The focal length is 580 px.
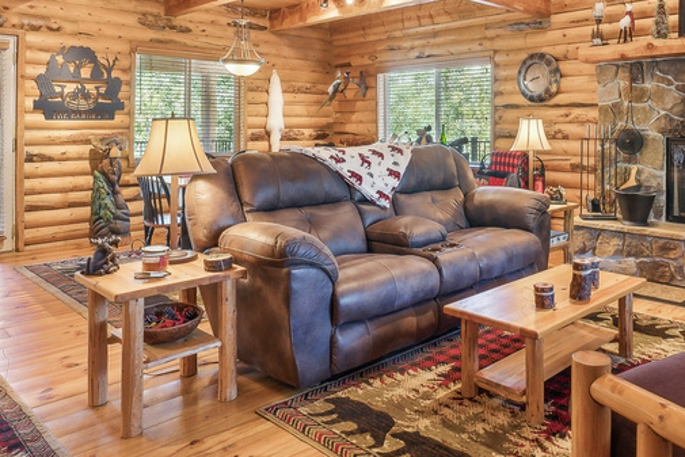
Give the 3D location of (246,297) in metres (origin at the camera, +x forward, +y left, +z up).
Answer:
(2.96, 0.41, -0.30)

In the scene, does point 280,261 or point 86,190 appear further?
point 86,190

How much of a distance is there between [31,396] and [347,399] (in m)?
1.41

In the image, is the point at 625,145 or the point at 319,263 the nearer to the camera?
the point at 319,263

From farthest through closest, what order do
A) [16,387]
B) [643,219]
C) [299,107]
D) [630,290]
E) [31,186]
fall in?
[299,107]
[31,186]
[643,219]
[16,387]
[630,290]

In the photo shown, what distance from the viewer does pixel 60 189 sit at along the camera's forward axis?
21.4 ft

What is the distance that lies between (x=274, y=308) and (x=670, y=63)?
3601 mm

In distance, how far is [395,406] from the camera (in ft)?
8.48

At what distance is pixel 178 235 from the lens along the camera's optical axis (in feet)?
11.1

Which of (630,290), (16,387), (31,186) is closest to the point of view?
(630,290)

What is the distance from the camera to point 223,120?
749 centimetres

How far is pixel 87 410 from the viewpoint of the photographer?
2.89 metres

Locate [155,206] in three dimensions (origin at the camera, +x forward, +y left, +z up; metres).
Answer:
(5.22, 1.46, 0.23)

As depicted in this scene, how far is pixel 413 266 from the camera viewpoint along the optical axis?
3.02 m

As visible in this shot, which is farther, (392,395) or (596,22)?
(596,22)

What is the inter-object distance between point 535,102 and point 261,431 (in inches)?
162

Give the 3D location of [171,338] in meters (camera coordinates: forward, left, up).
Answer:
(2.78, 0.68, -0.44)

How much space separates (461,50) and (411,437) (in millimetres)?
4798

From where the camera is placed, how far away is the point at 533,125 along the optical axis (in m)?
4.59

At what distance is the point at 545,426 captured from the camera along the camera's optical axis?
2.29 meters

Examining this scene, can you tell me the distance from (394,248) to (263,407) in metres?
1.13

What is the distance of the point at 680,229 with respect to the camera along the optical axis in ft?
13.0

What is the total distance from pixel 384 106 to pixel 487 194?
374 cm
